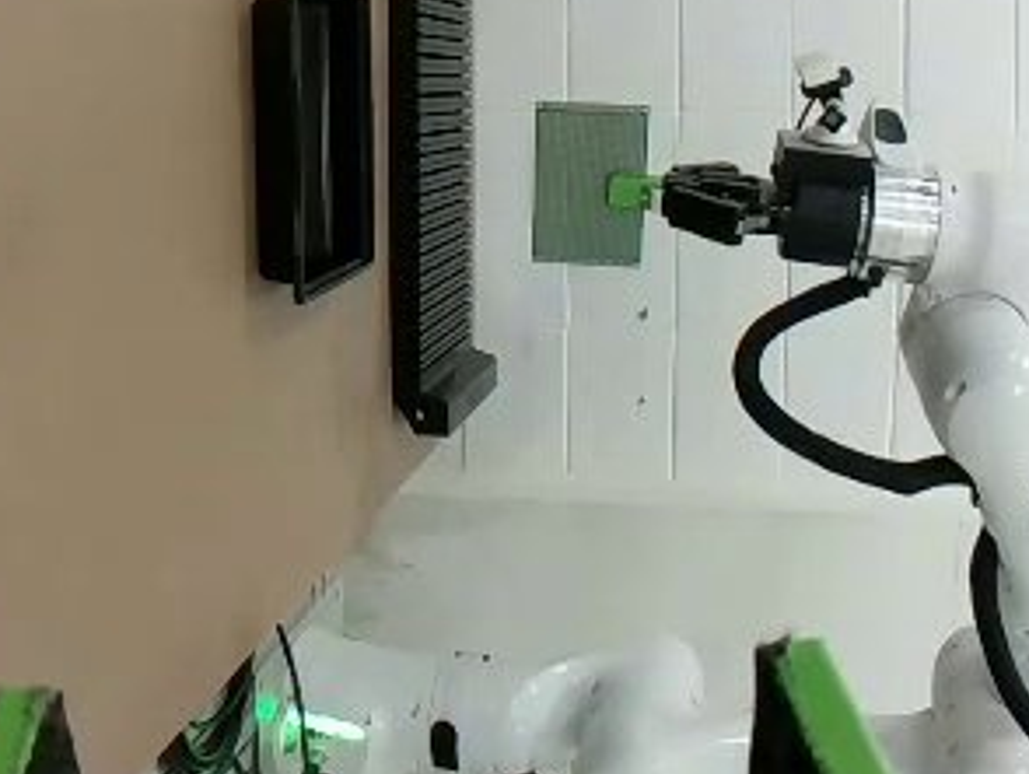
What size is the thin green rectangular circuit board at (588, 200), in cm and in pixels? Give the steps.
Real span ~ 11.5 cm
Opposite edges: (586, 262), (593, 102)
Apparent span = sqrt((593 - 586)**2 + (262 - 102)**2) = 160 px
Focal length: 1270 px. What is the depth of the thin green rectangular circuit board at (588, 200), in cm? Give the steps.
Distance from the camera = focal length * real span / apparent span = 1270 * 11.5 / 160 = 91.3 cm
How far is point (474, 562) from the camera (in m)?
2.201
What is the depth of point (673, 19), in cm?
202.3
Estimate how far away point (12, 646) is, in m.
0.480
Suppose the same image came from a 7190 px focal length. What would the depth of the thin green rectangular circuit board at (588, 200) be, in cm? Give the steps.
Distance from the camera = focal length * real span / apparent span = 7190 * 11.5 / 160 = 516.8 cm
